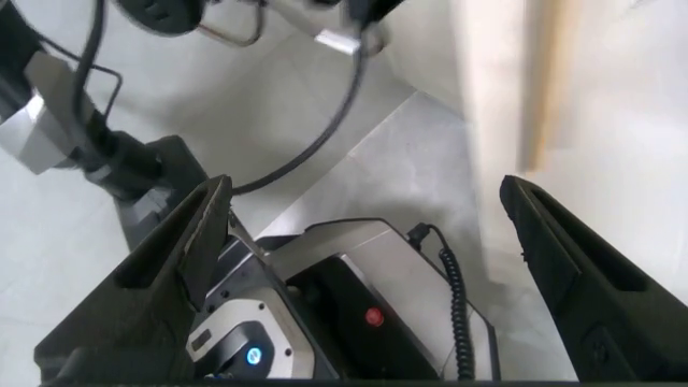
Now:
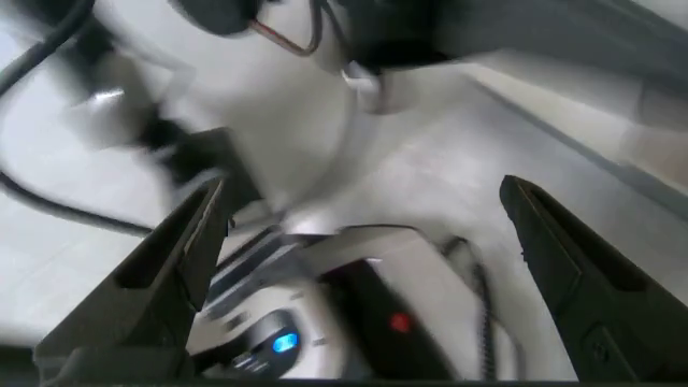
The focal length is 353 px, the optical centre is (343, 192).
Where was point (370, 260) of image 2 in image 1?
[341, 256]
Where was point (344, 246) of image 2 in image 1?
[312, 245]
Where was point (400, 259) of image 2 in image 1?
[369, 253]
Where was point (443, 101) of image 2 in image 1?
[401, 85]
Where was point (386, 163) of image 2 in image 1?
[350, 154]
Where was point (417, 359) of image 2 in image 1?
[393, 352]
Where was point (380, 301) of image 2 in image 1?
[352, 298]
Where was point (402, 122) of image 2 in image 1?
[361, 110]
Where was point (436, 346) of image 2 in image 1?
[412, 337]
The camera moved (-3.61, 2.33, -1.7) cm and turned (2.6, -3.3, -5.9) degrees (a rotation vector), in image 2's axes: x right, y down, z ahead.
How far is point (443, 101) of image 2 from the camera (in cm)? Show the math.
Same point in image 1: (401, 85)
Lens distortion: small
Corrected for the turn = (401, 85) rotated by (-2.6, 3.3, 5.9) degrees = (431, 109)
Disparity in x = 431 - 443 = -12 px
Pixels from centre = 431 - 343 = 88 px
Depth = (focal length * move right - pixels from centre * move ahead) / disparity = (353 * (-3.61) - 88 * (-1.7)) / (-12) = (-1274.33 - (-149.6)) / (-12) = -1124.73 / (-12) = 93.7 cm
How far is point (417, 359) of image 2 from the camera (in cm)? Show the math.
Same point in image 1: (393, 352)
Lens distortion: small
Corrected for the turn = (393, 352) rotated by (-2.6, 3.3, 5.9) degrees = (397, 379)
Disparity in x = 397 - 417 = -20 px
Pixels from centre = 397 - 343 = 54 px
Depth = (focal length * move right - pixels from centre * move ahead) / disparity = (353 * (-3.61) - 54 * (-1.7)) / (-20) = (-1274.33 - (-91.8)) / (-20) = -1182.53 / (-20) = 59.1 cm
